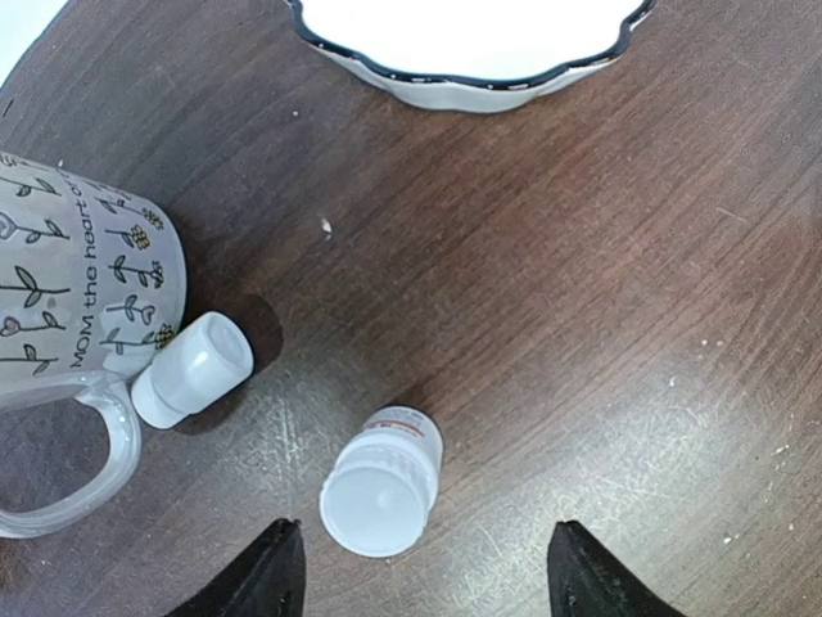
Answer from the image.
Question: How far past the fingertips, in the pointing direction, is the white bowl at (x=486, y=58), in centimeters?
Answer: 7.3 centimeters

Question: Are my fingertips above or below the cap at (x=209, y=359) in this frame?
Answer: Below

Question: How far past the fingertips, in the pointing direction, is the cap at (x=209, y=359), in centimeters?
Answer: 5.9 centimeters

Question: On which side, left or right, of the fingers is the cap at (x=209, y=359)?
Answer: Left

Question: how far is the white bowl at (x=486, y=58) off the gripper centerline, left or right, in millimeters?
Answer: Right by 17 millimeters

